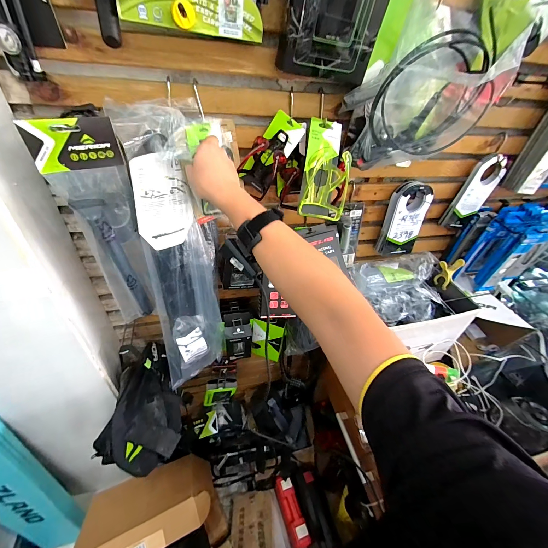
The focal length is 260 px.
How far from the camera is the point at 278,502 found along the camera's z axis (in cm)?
124.6

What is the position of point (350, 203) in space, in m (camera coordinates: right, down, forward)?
(0.201, -0.187, 0.696)

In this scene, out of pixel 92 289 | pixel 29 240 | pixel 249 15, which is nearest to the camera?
pixel 249 15

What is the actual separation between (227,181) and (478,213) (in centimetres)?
82.1

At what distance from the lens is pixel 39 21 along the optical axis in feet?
1.253

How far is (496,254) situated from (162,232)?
102.9 cm

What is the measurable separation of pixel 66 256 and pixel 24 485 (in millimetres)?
813

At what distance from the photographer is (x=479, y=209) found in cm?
81.1

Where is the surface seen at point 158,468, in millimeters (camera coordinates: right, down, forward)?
(-458, 773, 1048)

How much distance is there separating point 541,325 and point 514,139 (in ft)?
5.275

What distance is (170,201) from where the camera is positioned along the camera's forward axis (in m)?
0.511

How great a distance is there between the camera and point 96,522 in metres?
0.855

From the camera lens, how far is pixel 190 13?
36.5 cm

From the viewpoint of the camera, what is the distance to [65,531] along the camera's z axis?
101.3 centimetres

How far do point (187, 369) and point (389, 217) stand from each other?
69.7 centimetres

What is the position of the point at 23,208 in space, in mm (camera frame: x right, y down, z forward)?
(-418, -109, 440)

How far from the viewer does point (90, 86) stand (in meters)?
0.443

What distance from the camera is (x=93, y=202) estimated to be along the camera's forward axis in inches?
17.00

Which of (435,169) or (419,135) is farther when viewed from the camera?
(435,169)

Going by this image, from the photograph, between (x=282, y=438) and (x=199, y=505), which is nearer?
(x=199, y=505)

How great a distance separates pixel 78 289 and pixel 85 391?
84.6 cm

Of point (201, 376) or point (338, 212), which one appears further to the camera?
point (201, 376)

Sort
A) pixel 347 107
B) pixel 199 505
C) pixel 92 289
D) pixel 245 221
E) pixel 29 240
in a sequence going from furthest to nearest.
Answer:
1. pixel 199 505
2. pixel 92 289
3. pixel 347 107
4. pixel 29 240
5. pixel 245 221
